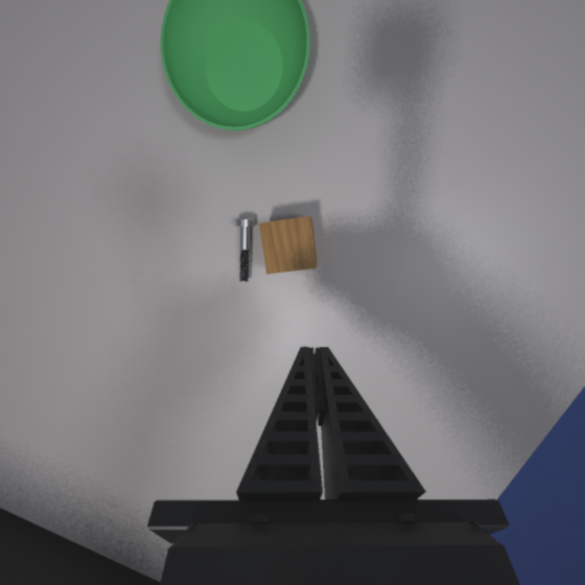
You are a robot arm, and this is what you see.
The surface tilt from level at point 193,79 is 45 deg.
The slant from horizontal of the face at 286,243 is 0 deg.
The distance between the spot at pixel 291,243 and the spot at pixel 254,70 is 126 millimeters.
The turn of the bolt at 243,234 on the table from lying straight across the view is 87 deg.
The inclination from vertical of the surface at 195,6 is 37 deg.
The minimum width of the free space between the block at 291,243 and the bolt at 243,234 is 9 millimeters.
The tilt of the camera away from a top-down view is 13 deg.
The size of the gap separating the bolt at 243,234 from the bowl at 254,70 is 57 millimeters.
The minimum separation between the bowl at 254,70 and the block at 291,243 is 61 millimeters.
